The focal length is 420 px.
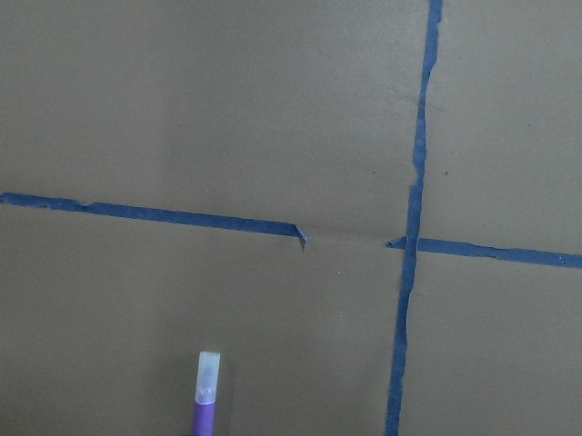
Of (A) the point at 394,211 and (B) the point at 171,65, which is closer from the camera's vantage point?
(A) the point at 394,211

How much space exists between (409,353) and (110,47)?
1.139ft

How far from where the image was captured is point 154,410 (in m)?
0.328

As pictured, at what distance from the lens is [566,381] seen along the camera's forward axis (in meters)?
0.310

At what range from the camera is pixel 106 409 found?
0.330m

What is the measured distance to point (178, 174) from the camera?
34.1 centimetres

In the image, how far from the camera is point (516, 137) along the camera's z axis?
0.326 meters

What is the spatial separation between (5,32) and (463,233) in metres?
0.419

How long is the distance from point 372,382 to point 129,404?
0.623ft

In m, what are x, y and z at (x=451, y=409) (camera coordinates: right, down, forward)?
(0.119, 0.144, 0.313)

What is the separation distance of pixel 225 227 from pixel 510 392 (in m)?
0.249

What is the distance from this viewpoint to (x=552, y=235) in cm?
31.9

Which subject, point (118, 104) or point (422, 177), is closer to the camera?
point (422, 177)

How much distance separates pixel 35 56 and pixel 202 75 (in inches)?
5.80

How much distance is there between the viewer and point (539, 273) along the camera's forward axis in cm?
31.7

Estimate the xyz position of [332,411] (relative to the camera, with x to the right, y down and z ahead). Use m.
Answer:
(0.031, 0.148, 0.319)

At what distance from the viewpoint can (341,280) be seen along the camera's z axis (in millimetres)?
326

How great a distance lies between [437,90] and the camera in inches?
13.09

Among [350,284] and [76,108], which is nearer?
[350,284]

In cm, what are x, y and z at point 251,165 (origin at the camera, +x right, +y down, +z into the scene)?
(-3.3, -4.1, 33.8)

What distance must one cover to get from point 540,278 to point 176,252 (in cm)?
28.1
